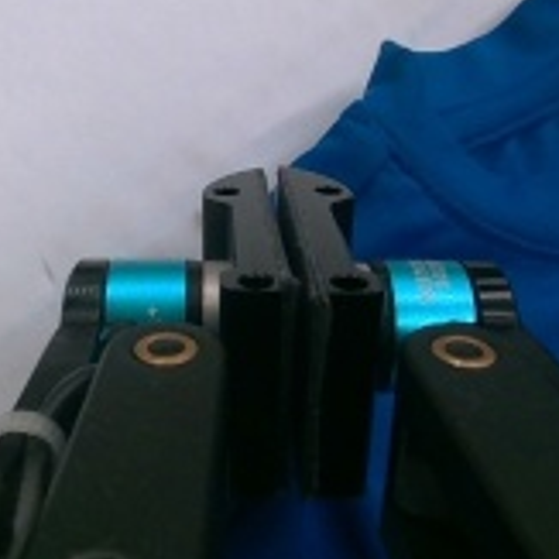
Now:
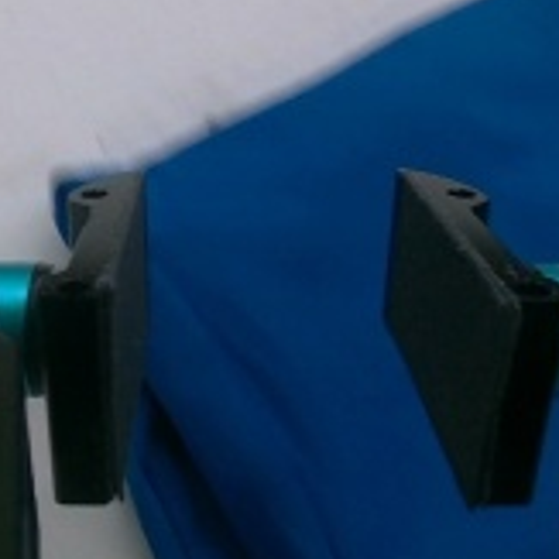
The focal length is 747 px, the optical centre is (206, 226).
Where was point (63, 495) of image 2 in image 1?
on the gripper
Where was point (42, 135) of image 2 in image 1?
out of view
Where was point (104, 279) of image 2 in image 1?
on the gripper
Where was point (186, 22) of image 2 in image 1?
[158, 62]
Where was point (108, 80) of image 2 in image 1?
[52, 166]
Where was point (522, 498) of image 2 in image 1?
on the gripper
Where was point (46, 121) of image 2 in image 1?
out of view
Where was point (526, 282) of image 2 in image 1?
on the gripper
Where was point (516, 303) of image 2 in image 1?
on the gripper
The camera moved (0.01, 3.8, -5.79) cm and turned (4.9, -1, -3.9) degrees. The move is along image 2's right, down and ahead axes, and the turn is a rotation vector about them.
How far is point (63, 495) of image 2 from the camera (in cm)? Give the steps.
Match in image 1: it moves with the camera, so can't triangulate
Depth by eye ≈ 8.5 cm
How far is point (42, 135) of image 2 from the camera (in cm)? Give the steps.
Match in image 1: out of view, so can't triangulate
Depth by eye ≈ 18.7 cm
